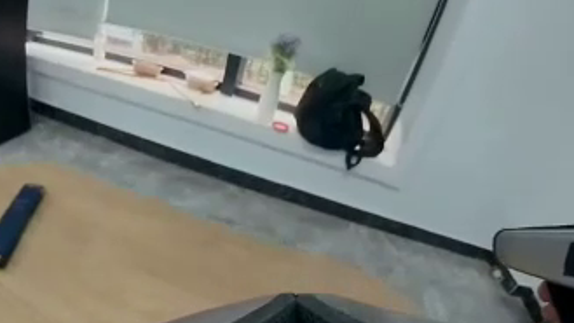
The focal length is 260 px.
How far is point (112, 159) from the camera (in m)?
1.236
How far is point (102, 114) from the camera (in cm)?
128.5
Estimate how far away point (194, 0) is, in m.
1.158
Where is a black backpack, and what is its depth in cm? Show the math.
Position in the image: (334, 107)
Endpoints: (301, 132), (370, 108)
Span in pixels = √((370 − 301)² + (132 − 108)²) = 73 px
Real span ≈ 31.5 cm
Distance = focal length × real span ÷ span in pixels = 260 × 31.5 ÷ 73 = 112.2 cm
